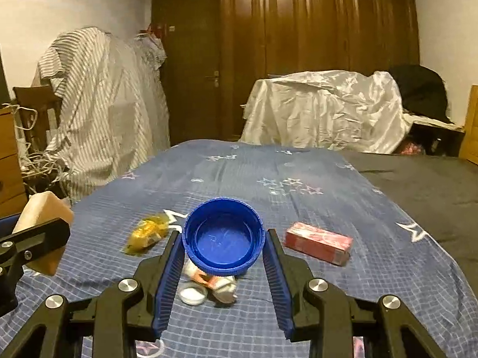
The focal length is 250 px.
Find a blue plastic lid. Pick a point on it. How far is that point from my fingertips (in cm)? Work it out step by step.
Where the fingertips would meet: pixel (225, 243), depth ≈ 12.9 cm
Blue plastic lid: pixel (222, 241), depth ≈ 11.0 cm
Ahead = object depth − fingertip depth = 11.0 − 12.9 = -1.9 cm
Right of the fingertips ≈ -0.1 cm
Down from the fingertips ≈ -0.7 cm
Straight-line distance = √(ahead² + right² + down²) = √((-1.9)² + (-0.1)² + (-0.7)²) = 2.0 cm
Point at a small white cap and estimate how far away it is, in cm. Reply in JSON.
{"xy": [193, 295], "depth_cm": 32.5}
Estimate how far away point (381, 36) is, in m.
1.66
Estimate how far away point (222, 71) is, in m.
2.06
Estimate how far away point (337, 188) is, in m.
0.75
